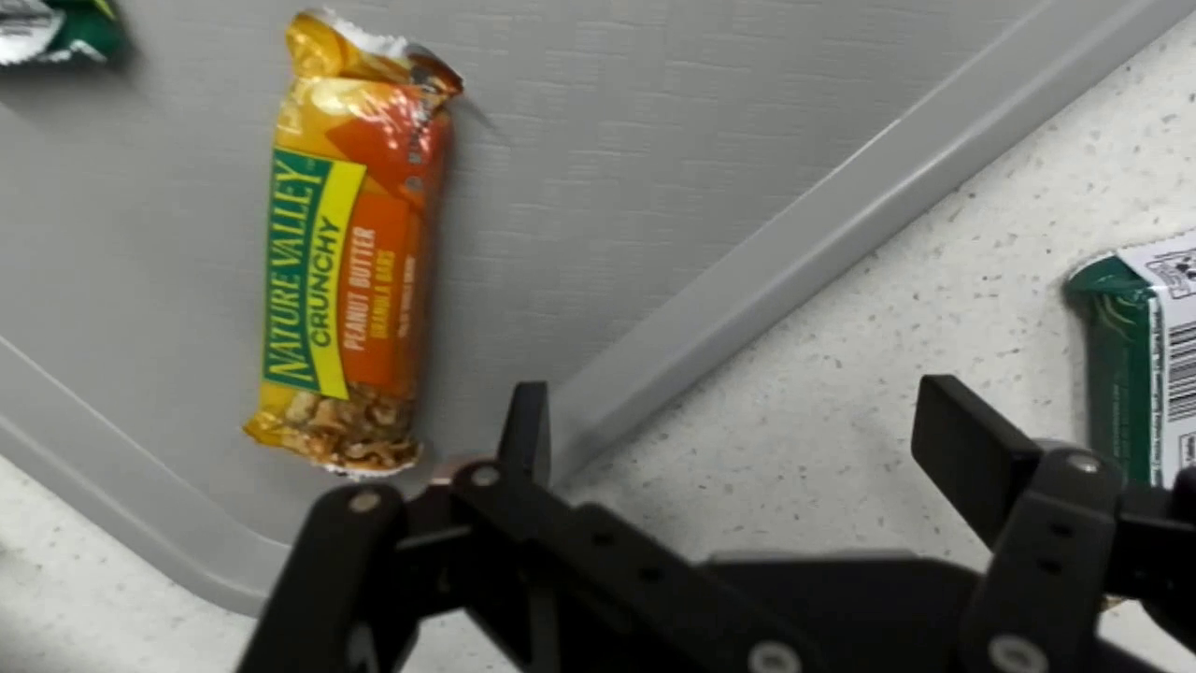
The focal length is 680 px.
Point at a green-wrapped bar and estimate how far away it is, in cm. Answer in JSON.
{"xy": [1135, 359], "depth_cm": 19.9}
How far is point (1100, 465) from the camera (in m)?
0.11
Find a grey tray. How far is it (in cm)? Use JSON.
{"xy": [598, 168], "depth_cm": 19.4}
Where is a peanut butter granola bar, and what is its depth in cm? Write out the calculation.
Position in the image: (350, 252)
Edges: (266, 235), (432, 255)
Size in pixels = √((432 − 266)² + (255 − 235)²) = 167 px
Real size ≈ 4.2 cm
Depth = focal length × real size / size in pixels = 680 × 4.2 / 167 = 17.1 cm
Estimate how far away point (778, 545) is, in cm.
24.5
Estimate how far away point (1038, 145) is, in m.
0.20
